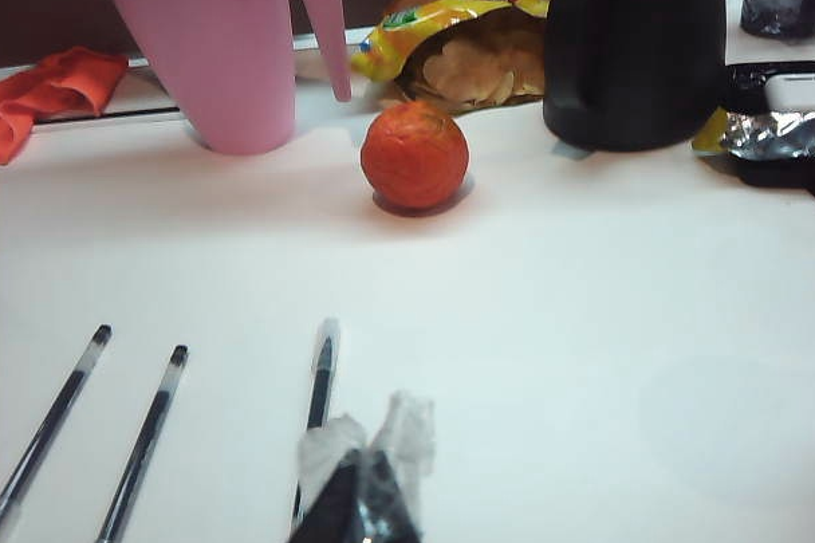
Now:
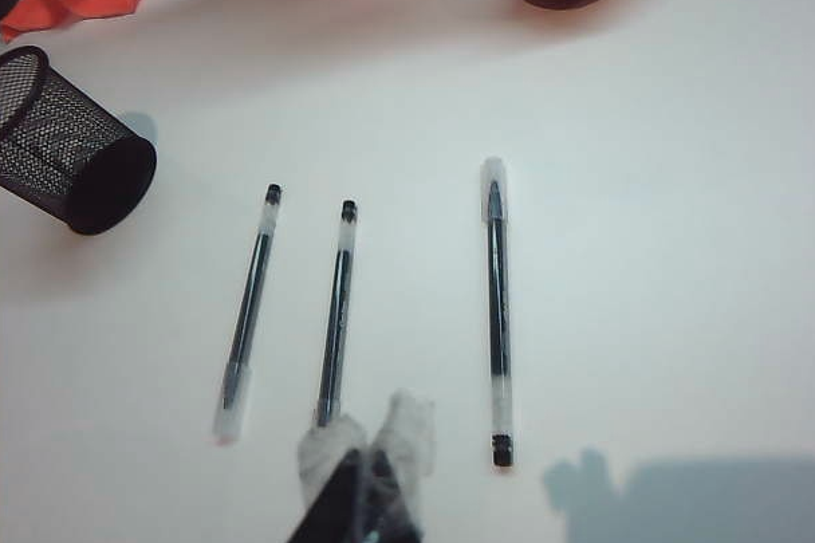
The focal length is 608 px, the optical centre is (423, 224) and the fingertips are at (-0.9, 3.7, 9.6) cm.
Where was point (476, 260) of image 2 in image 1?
[298, 405]
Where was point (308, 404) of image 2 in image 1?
out of view
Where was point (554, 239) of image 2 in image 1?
[374, 391]
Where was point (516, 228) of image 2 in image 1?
[342, 380]
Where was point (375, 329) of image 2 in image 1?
[179, 465]
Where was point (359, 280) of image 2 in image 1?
[173, 421]
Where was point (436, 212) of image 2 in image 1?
[268, 362]
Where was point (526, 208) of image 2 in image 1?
[353, 363]
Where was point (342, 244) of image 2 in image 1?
[164, 385]
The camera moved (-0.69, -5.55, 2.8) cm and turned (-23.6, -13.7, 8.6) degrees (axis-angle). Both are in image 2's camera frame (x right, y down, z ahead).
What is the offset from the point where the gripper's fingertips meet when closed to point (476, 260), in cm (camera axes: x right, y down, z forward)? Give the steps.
Match in image 1: (298, 405)
Lens distortion: small
With the camera's turn undone = (298, 405) rotated by (23.6, 13.7, -8.6) degrees = (457, 153)
Disparity in y = 153 − 260 = -107 px
Pixels from centre = 153 − 224 = -71 px
Depth = (focal length × move down − pixels from centre × move ahead) ÷ disparity = (608 × (-5.55) − (-71) × 2.8) ÷ (-107) = (-3374.4 − (-198.8)) ÷ (-107) = -3175.6 ÷ (-107) = 29.7 cm
Right of the camera = (x − centre x) × depth ÷ focal length = (476 − 423) × 29.7 ÷ 608 = 2.6 cm
Down from the camera = (y − centre y) × depth ÷ focal length = (260 − 224) × 29.7 ÷ 608 = 1.8 cm
Offset = (right, down, depth) − fingertips = (2.6, 1.8, 29.7) − (-0.9, 3.7, 9.6) = (3.5, -1.9, 20.1) cm
If I closed now, would that point be between the fingertips? no
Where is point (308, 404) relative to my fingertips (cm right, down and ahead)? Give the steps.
Match in image 1: out of view, so can't triangulate
Depth by eye ≈ 29.9 cm
Right of the camera = (x − centre x) × depth ÷ focal length = (308 − 423) × 29.9 ÷ 608 = -5.7 cm
Down from the camera = (y − centre y) × depth ÷ focal length = (404 − 224) × 29.9 ÷ 608 = 8.9 cm
Offset = (right, down, depth) − fingertips = (-5.7, 8.9, 29.9) − (-0.9, 3.7, 9.6) = (-4.8, 5.2, 20.3) cm
If I closed now, would that point be between the fingertips? no
